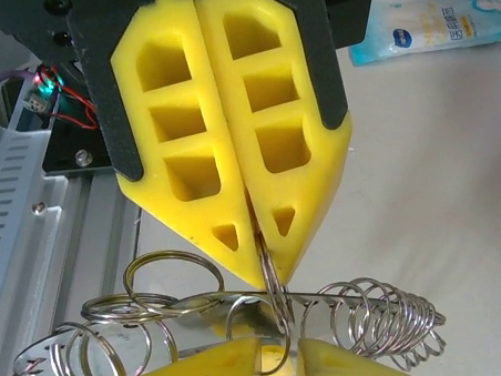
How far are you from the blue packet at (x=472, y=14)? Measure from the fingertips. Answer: Estimated at 0.409 m.
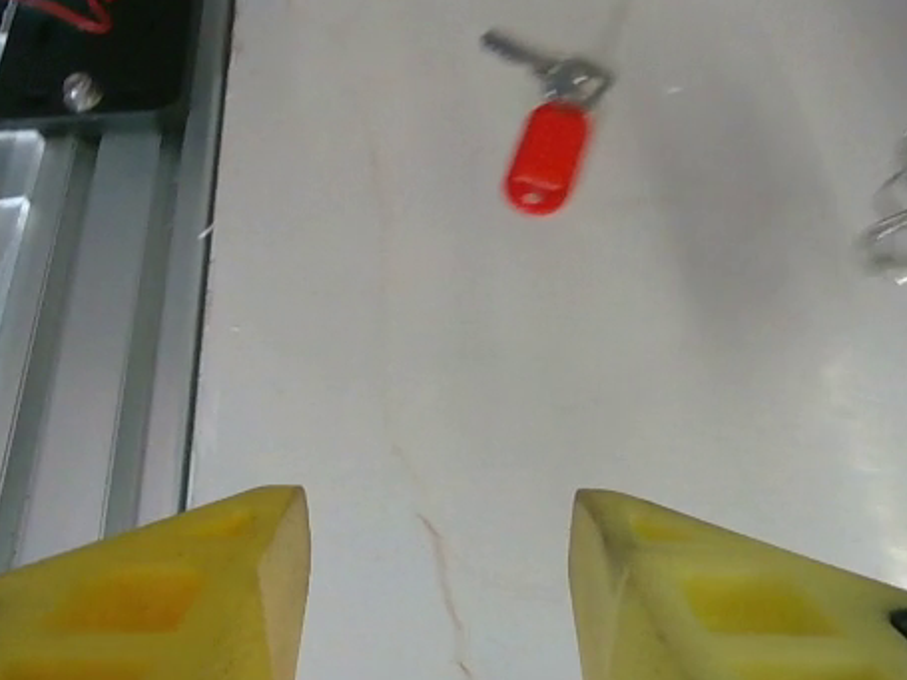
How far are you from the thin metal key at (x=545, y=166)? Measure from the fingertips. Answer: Estimated at 0.182 m.
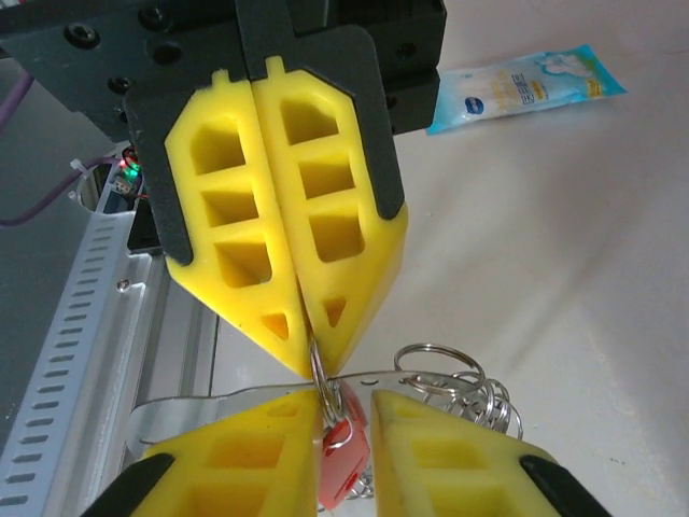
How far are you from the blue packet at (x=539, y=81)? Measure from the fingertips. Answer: Estimated at 0.401 m.
